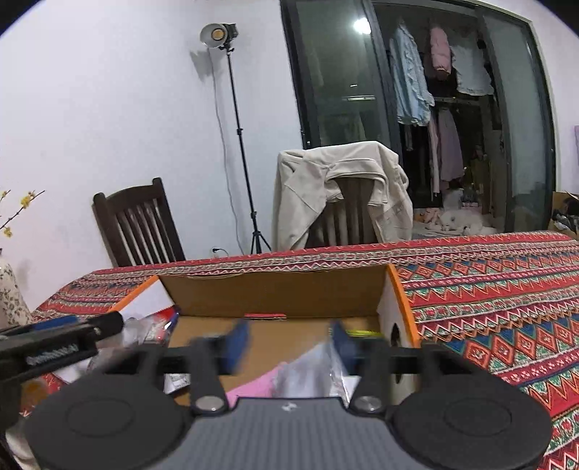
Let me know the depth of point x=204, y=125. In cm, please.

143.3

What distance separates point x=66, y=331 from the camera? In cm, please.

10.8

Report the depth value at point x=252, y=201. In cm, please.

173.6

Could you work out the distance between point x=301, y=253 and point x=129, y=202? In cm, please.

72.1

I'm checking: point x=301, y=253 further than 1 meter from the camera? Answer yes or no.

No

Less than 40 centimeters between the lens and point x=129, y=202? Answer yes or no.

No

